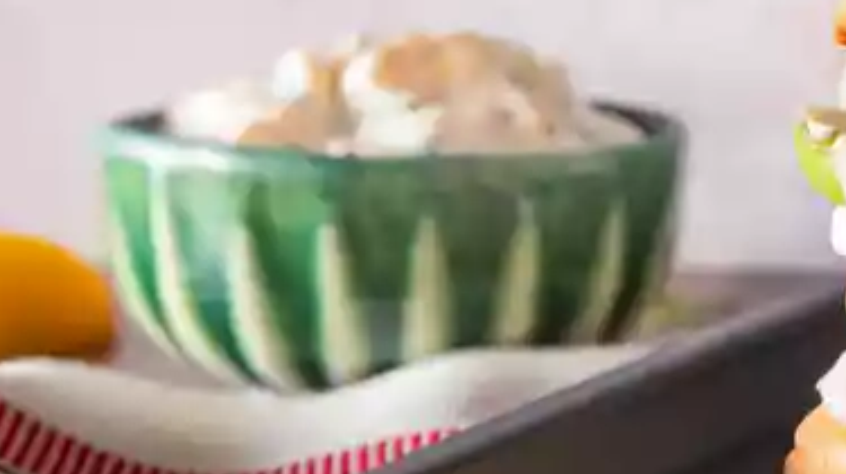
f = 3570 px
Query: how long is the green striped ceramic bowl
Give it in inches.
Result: 4.5
